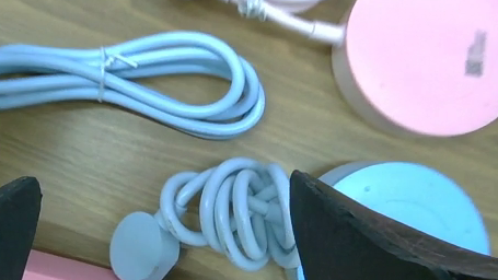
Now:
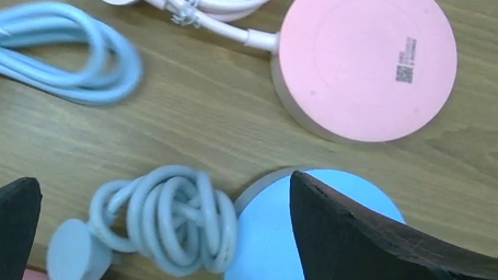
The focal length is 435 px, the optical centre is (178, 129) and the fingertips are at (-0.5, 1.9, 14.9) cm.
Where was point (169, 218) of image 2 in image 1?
[242, 210]
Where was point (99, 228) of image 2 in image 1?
[170, 221]
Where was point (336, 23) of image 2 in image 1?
[404, 16]
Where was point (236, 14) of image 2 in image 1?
[303, 6]
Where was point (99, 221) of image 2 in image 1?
[170, 214]
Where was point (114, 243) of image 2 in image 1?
[185, 236]
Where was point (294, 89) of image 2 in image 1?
[363, 81]
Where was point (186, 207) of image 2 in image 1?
[255, 200]
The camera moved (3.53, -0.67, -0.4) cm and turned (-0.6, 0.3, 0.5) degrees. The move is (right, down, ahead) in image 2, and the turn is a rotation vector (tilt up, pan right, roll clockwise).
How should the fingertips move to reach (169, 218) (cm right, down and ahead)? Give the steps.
Match in image 1: (242, 210)
Lens distortion: small
Corrected for the turn = (242, 210) rotated by (0.6, -0.3, -0.5) degrees = (240, 205)
Shift in x = 240 − 169 = 71 px
Pixels from centre = 240 − 178 = 62 px
Depth = (focal length × move right − pixels from centre × move ahead) ÷ shift = (435 × 3.53 − 62 × (-0.4)) ÷ 71 = (1535.55 − (-24.8)) ÷ 71 = 1560.35 ÷ 71 = 22.0 cm
Right of the camera = (x − centre x) × depth ÷ focal length = (169 − 178) × 22.0 ÷ 435 = -0.5 cm
Down from the camera = (y − centre y) × depth ÷ focal length = (218 − 129) × 22.0 ÷ 435 = 4.5 cm
From the fingertips = (right, down, depth) − fingertips = (-0.5, 4.5, 22.0) − (-0.5, 1.9, 14.9) = (0.0, 2.6, 7.1) cm
Would the fingertips close on that exact spot? no
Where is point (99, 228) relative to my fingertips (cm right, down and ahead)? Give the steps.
Match in image 1: (170, 221)
Lens distortion: small
Corrected for the turn = (170, 221) rotated by (0.6, -0.3, -0.5) degrees = (169, 216)
Shift in x = 169 − 99 = 70 px
Pixels from centre = 169 − 178 = -9 px
Depth = (focal length × move right − pixels from centre × move ahead) ÷ shift = (435 × 3.53 − (-9) × (-0.4)) ÷ 70 = (1535.55 − 3.6) ÷ 70 = 1531.95 ÷ 70 = 21.9 cm
Right of the camera = (x − centre x) × depth ÷ focal length = (99 − 178) × 21.9 ÷ 435 = -4.0 cm
Down from the camera = (y − centre y) × depth ÷ focal length = (228 − 129) × 21.9 ÷ 435 = 5.0 cm
From the fingertips = (right, down, depth) − fingertips = (-4.0, 5.0, 21.9) − (-0.5, 1.9, 14.9) = (-3.5, 3.1, 7.0) cm
Would the fingertips close on that exact spot? no
